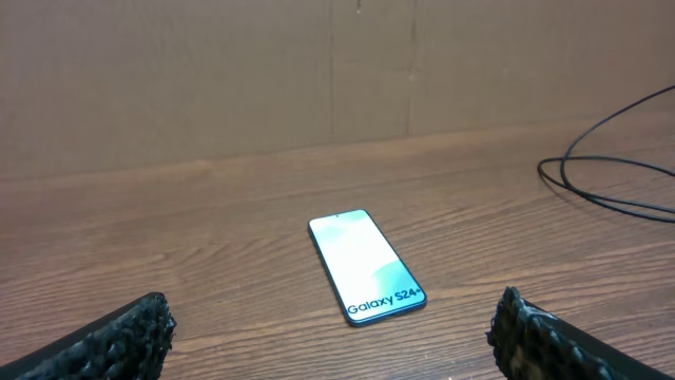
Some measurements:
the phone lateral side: Right
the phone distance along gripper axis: 171 mm
